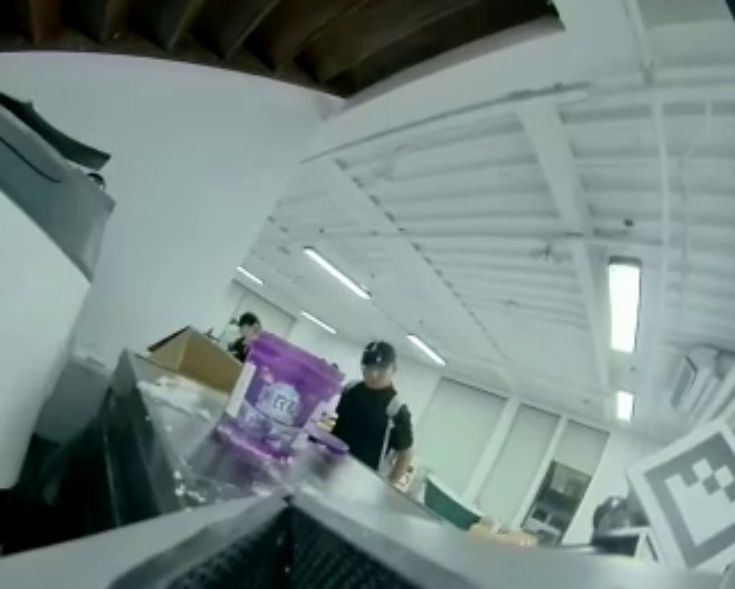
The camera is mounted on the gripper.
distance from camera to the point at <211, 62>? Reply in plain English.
The z-distance from the camera to the point at <211, 62> is 4.4 feet.

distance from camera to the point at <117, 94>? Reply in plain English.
The z-distance from the camera to the point at <117, 94> is 3.7 feet.

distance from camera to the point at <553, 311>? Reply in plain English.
The z-distance from the camera to the point at <553, 311> is 10.9 feet.

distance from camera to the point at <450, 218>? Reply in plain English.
The z-distance from the camera to the point at <450, 218> is 9.3 feet.

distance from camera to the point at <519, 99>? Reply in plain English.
The z-distance from the camera to the point at <519, 99> is 4.5 feet.

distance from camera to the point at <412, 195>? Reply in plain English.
The z-distance from the camera to the point at <412, 195> is 9.2 feet.

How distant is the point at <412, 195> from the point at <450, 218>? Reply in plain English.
The point at <412, 195> lies at a distance from the point at <450, 218> of about 1.2 feet.

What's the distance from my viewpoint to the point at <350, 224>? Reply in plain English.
The point at <350, 224> is at a depth of 11.7 feet.

